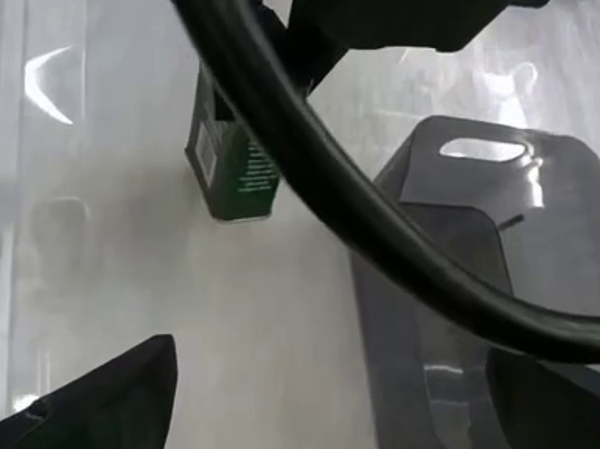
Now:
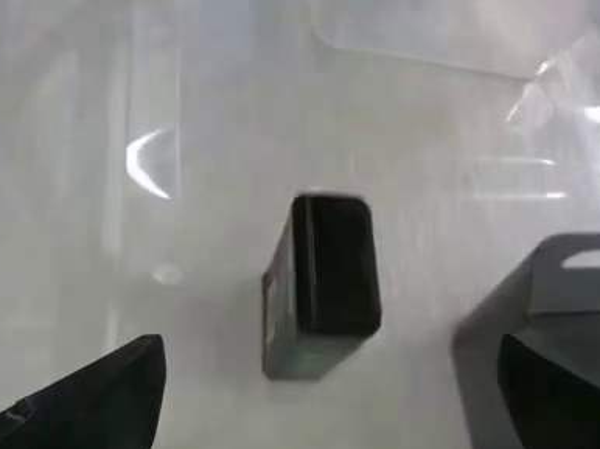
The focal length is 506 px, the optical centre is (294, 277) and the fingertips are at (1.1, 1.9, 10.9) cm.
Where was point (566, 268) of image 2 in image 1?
[441, 156]
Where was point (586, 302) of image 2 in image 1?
[456, 196]
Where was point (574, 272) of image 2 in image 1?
[447, 162]
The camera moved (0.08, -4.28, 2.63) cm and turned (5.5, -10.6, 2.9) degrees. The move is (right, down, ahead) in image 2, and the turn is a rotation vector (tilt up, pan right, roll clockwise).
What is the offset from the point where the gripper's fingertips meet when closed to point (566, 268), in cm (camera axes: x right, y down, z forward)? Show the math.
In image 1: (441, 156)
Lens distortion: small
Without the rotation = (441, 156) rotated by (-5.5, 10.6, -2.9) degrees = (540, 189)
Parallax in y = 189 − 268 = -79 px
Pixels from centre = 189 − 277 = -88 px
Depth = (focal length × move down − pixels from centre × move ahead) ÷ parallax = (506 × (-4.28) − (-88) × 2.63) ÷ (-79) = (-2165.68 − (-231.44)) ÷ (-79) = -1934.24 ÷ (-79) = 24.5 cm
Right of the camera ≈ 13.3 cm
Down from the camera ≈ -0.5 cm
From the fingertips = (right, down, depth) − fingertips = (13.3, -0.5, 24.5) − (1.1, 1.9, 10.9) = (12.2, -2.4, 13.6) cm
Between the fingers? no
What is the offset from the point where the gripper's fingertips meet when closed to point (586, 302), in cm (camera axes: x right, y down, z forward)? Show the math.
In image 1: (456, 196)
Lens distortion: small
Without the rotation = (456, 196) rotated by (-5.5, 10.6, -2.9) degrees = (561, 230)
Parallax in y = 230 − 302 = -72 px
Pixels from centre = 230 − 277 = -47 px
Depth = (focal length × move down − pixels from centre × move ahead) ÷ parallax = (506 × (-4.28) − (-47) × 2.63) ÷ (-72) = (-2165.68 − (-123.61)) ÷ (-72) = -2042.07 ÷ (-72) = 28.4 cm
Right of the camera ≈ 16.6 cm
Down from the camera ≈ 1.4 cm
From the fingertips = (right, down, depth) − fingertips = (16.6, 1.4, 28.4) − (1.1, 1.9, 10.9) = (15.5, -0.5, 17.5) cm
Between the fingers? no
